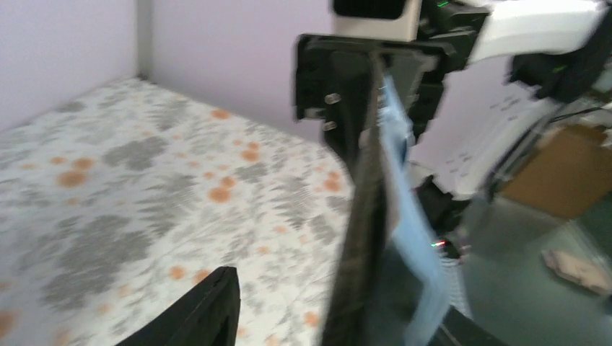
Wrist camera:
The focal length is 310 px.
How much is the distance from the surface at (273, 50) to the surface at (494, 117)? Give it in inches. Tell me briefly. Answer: Measured point to point, the surface at (273, 50) and the surface at (494, 117) are 20.8 inches apart.
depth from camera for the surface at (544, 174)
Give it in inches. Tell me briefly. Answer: The depth of the surface at (544, 174) is 32.7 inches.
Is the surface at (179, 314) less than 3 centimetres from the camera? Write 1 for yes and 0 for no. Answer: 0
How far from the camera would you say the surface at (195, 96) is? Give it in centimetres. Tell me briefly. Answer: Measured from the camera, the surface at (195, 96) is 88.7 centimetres away.
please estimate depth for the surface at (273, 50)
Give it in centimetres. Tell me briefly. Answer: The depth of the surface at (273, 50) is 78.3 centimetres.
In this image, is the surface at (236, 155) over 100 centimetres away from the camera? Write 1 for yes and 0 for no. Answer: 0
